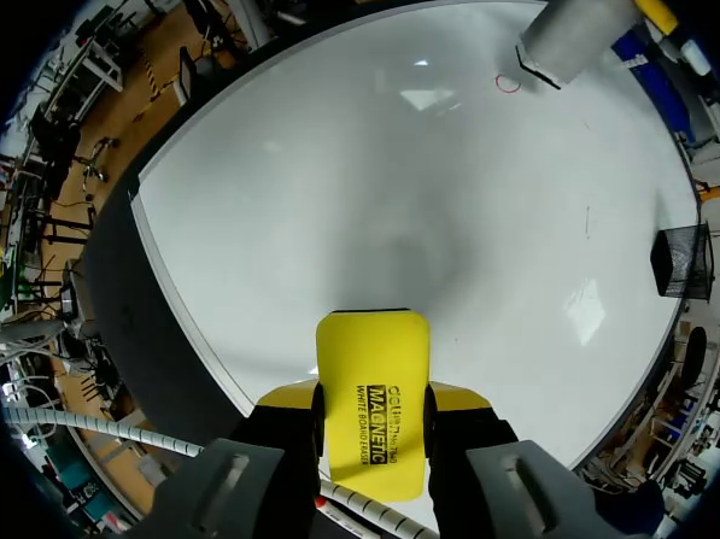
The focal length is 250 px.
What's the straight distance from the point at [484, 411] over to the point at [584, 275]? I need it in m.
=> Looks like 0.191 m.
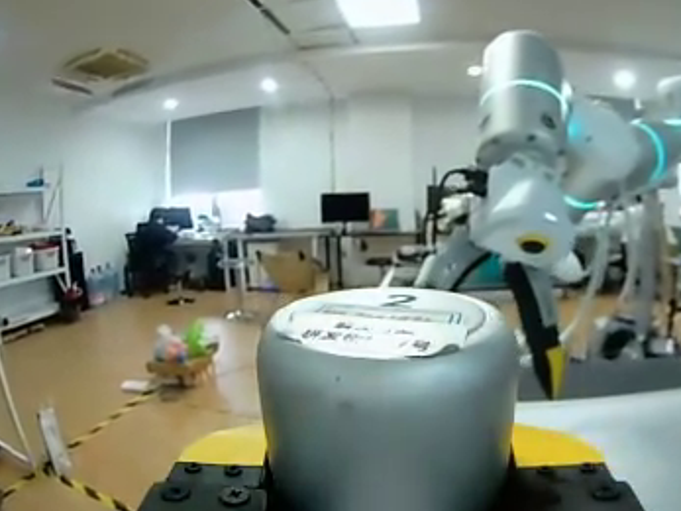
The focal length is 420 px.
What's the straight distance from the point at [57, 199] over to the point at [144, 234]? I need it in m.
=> Looks like 1.325 m.
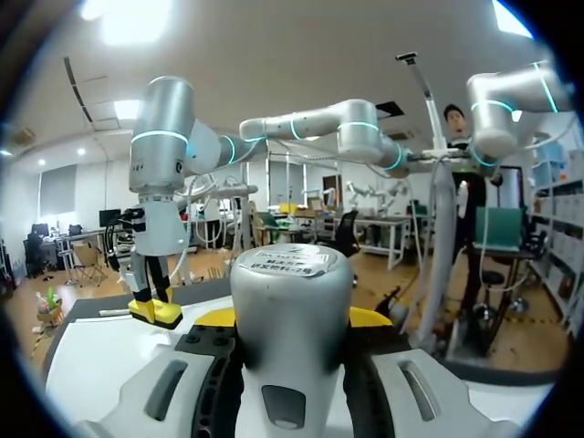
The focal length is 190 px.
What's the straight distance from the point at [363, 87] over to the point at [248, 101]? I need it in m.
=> Looks like 1.727 m.
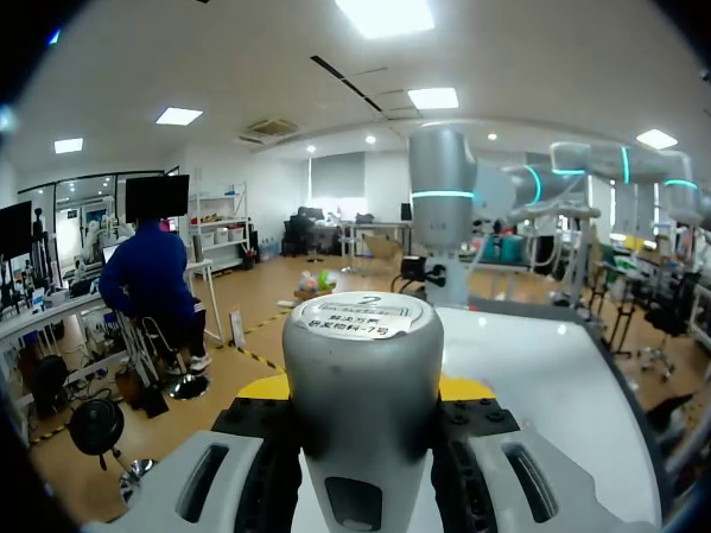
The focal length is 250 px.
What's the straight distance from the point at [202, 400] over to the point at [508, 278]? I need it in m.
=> Looks like 2.180 m.
